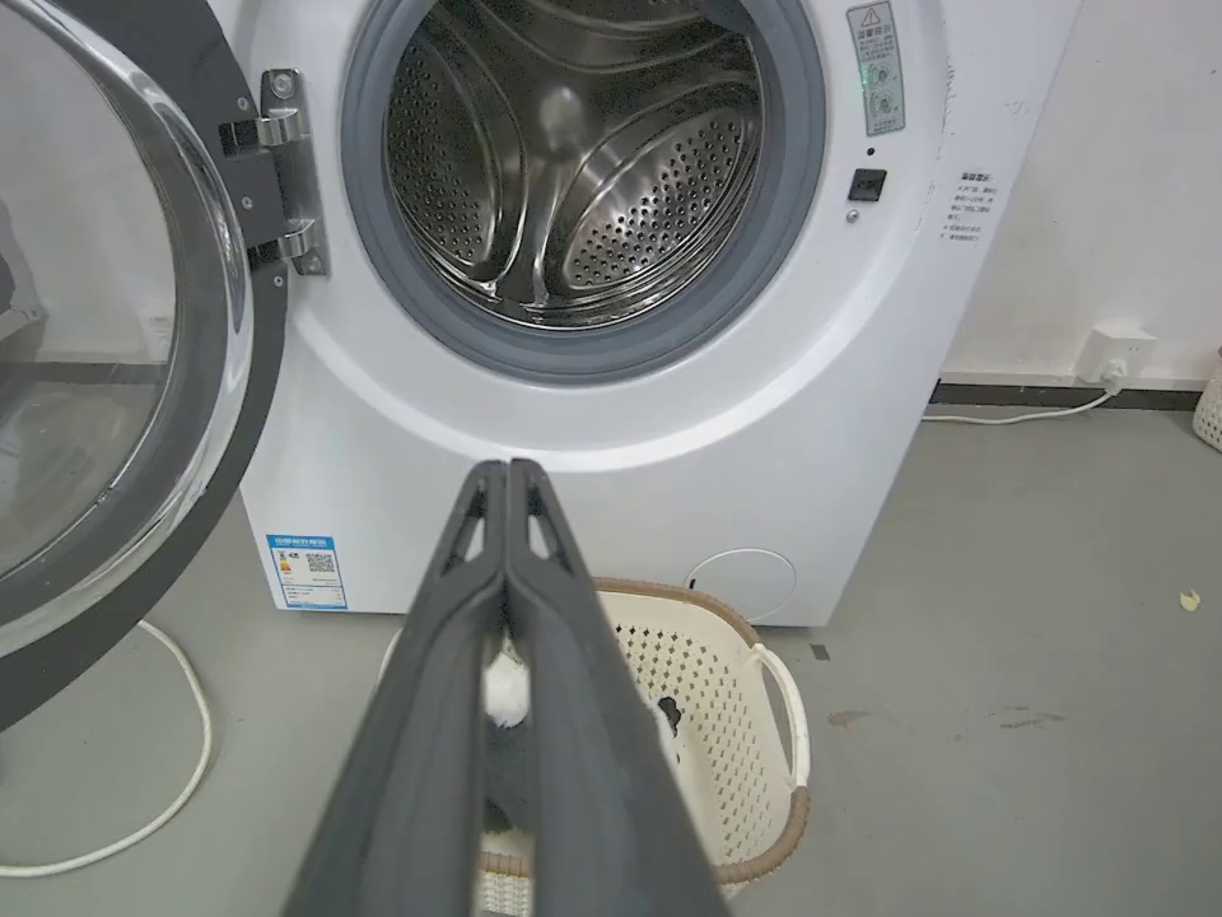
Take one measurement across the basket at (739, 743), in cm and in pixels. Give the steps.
Real span ~ 22.6 cm
Edge pixels: (675, 587), (786, 857)
Span in pixels = sqrt((786 - 675)**2 + (857 - 587)**2) = 292 px
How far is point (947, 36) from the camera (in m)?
0.372
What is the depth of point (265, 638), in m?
0.695
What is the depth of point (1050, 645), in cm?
69.5
